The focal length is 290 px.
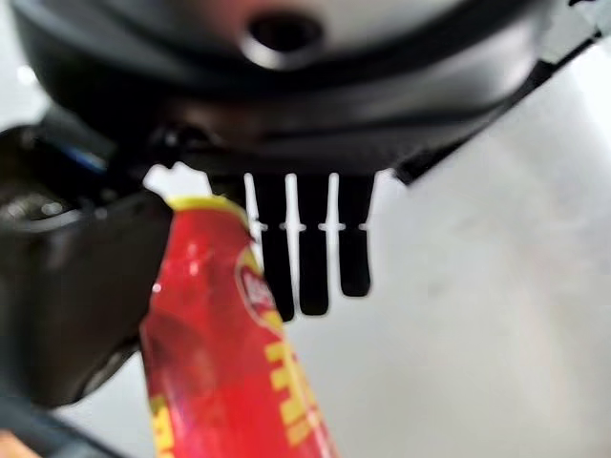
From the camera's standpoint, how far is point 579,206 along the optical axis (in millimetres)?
225

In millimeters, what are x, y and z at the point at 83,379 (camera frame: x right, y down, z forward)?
(-57, 37, 75)

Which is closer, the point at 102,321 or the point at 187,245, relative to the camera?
the point at 102,321

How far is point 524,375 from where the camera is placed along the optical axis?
21.6cm

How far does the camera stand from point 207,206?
11.7cm

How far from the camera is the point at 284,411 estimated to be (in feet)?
0.27

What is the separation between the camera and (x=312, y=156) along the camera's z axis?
0.06 meters

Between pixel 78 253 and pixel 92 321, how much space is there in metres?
0.02

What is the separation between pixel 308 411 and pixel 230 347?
32 millimetres

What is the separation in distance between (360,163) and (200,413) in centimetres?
7.9

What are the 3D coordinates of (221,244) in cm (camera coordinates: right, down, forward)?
(-3.0, 0.2, 10.6)

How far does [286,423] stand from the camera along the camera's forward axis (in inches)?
3.27

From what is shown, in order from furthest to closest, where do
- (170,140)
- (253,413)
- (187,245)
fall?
(187,245)
(253,413)
(170,140)

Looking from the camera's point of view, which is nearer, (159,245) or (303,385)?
(159,245)

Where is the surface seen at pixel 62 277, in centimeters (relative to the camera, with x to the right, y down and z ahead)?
(-5.1, 0.8, 6.1)

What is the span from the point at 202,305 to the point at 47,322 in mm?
37

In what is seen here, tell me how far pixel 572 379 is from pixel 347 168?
246mm

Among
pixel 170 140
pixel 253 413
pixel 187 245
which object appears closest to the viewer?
pixel 170 140

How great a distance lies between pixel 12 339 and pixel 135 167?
49 millimetres

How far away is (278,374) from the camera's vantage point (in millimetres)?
88

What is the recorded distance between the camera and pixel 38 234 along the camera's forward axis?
57 millimetres

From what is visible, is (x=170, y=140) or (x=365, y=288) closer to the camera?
(x=170, y=140)

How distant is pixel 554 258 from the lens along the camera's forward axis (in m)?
0.23
